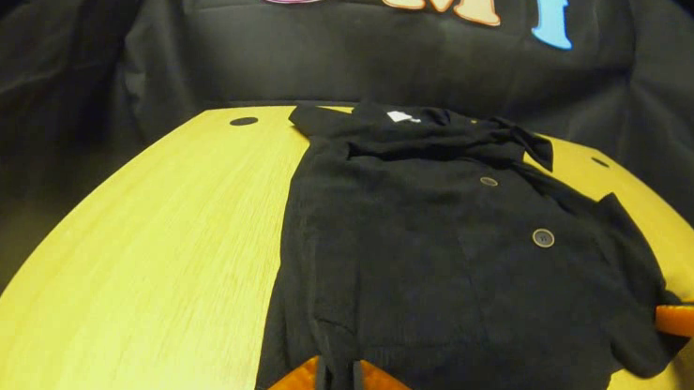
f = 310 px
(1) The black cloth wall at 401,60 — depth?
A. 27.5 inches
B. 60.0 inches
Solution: A. 27.5 inches
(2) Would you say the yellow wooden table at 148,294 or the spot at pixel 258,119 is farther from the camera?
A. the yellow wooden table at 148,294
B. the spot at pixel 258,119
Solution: B. the spot at pixel 258,119
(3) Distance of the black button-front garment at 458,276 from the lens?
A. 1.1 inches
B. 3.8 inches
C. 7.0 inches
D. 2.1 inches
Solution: C. 7.0 inches
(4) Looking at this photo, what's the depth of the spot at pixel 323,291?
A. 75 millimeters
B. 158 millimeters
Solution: B. 158 millimeters
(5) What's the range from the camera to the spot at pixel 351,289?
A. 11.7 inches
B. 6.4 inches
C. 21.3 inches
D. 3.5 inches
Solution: B. 6.4 inches
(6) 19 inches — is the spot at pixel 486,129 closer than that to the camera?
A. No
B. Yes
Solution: B. Yes
